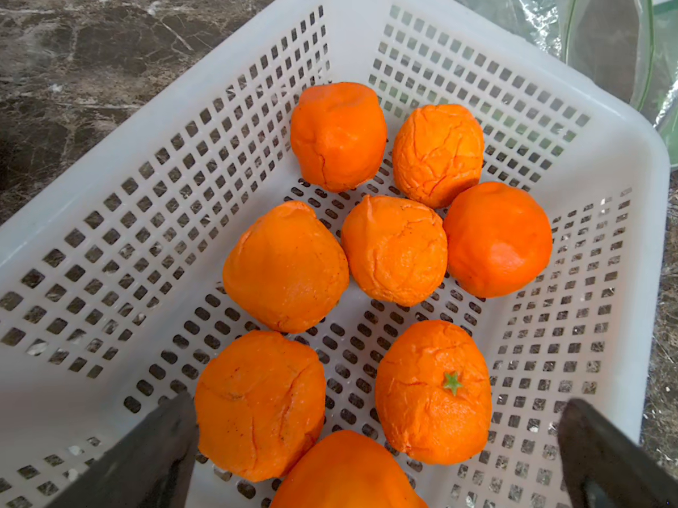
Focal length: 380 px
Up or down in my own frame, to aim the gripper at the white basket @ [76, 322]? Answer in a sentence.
In the gripper frame, the vertical direction toward the white basket @ [76, 322] is down.

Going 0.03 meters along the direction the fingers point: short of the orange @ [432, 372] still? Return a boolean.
true

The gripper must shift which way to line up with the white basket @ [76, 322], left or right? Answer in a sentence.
To reach the white basket @ [76, 322], the hand has to go left.

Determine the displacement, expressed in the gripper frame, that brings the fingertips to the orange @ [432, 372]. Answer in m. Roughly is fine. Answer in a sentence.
The hand-frame displacement from the fingertips to the orange @ [432, 372] is 0.03 meters right, 0.08 meters down and 0.08 meters forward.

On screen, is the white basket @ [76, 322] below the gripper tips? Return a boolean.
False.

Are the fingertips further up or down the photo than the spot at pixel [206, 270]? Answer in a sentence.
In the photo, the fingertips appear further down.

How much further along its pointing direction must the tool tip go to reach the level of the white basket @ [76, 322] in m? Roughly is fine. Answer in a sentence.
For the fingertips to be even with the white basket @ [76, 322], the arm must advance 0.08 meters.

